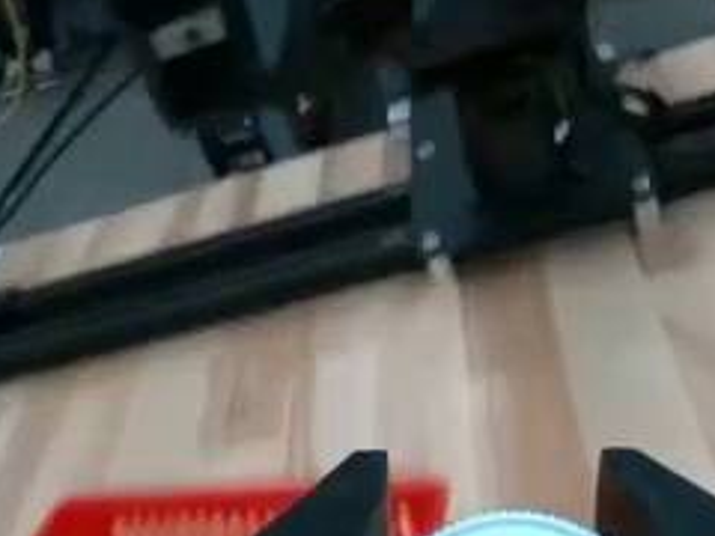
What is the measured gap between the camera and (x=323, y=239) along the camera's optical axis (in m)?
0.557

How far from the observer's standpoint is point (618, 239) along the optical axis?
471mm

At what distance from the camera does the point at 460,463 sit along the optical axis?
0.380m

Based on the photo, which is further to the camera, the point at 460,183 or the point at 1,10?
the point at 1,10

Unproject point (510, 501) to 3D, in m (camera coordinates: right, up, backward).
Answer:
(0.058, -0.088, -0.354)

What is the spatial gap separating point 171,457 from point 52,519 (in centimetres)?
10.7

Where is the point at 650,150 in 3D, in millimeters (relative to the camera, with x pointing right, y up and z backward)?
(149, 59, -485)

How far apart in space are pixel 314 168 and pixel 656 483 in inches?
23.19

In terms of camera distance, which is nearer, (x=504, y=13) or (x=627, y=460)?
(x=627, y=460)

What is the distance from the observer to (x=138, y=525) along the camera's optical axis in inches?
13.53

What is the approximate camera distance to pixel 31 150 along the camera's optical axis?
3589mm

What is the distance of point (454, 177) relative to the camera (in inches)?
20.77

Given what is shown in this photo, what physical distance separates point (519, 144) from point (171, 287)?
221 mm

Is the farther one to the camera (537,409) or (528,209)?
(528,209)

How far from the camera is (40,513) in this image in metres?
0.446

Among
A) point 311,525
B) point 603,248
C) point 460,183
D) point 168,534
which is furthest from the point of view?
point 460,183

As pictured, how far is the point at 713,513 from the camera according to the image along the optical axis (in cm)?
8.3

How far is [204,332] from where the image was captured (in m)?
0.534

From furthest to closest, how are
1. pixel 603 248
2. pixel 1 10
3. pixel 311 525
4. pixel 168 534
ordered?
pixel 1 10
pixel 603 248
pixel 168 534
pixel 311 525

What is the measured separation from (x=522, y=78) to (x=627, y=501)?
0.387m

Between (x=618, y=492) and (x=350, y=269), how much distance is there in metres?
0.423

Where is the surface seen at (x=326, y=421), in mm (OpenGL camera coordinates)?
(-13, -69, -432)

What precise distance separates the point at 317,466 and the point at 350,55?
0.188m
